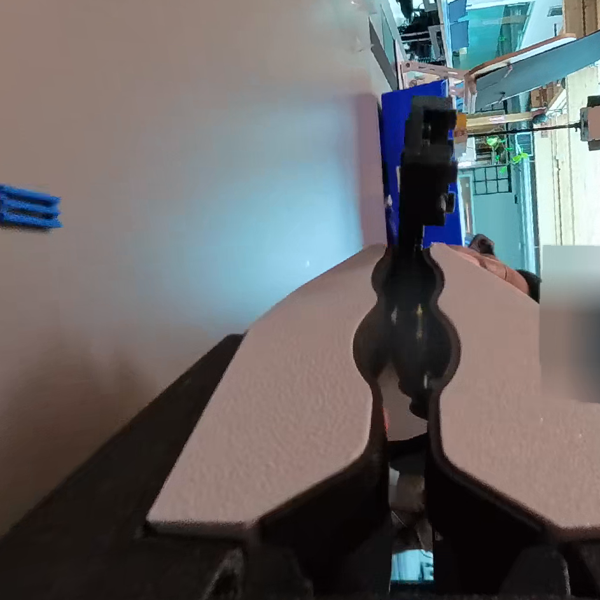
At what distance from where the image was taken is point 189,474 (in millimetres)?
74

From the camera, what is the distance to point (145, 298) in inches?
7.24

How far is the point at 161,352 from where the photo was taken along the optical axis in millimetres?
190

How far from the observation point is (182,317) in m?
0.202

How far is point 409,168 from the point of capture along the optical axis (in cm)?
10.9

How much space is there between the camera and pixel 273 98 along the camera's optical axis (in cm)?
30.7

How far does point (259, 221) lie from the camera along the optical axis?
0.277 m

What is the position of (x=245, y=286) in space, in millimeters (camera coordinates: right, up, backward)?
(-23, 7, -255)

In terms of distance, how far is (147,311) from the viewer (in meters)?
0.185

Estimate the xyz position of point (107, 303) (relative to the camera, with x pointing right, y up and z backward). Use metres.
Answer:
(-0.053, 0.000, -0.166)

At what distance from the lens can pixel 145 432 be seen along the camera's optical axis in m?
0.082
